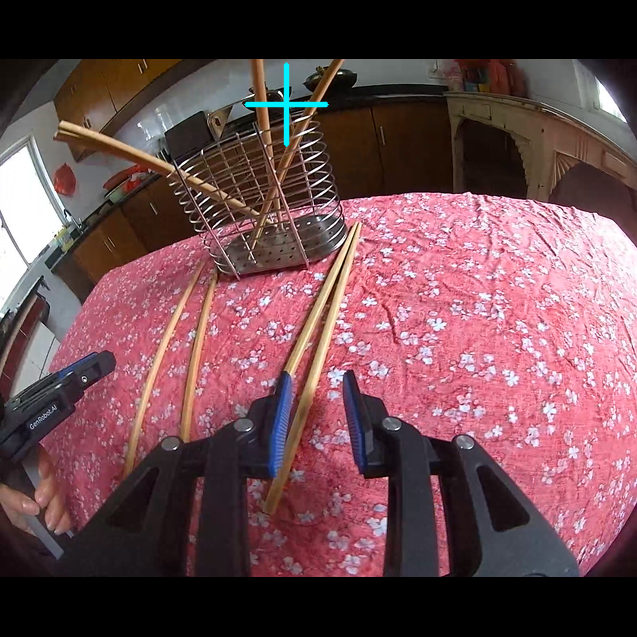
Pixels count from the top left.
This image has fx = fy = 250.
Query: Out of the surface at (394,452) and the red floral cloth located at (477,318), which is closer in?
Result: the surface at (394,452)
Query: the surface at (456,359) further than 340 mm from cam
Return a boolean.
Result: false
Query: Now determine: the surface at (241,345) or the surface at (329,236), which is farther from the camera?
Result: the surface at (329,236)
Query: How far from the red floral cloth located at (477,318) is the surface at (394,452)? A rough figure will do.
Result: 130 mm
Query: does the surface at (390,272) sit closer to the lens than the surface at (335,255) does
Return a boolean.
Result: true
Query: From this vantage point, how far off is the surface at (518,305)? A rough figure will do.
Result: 145 mm
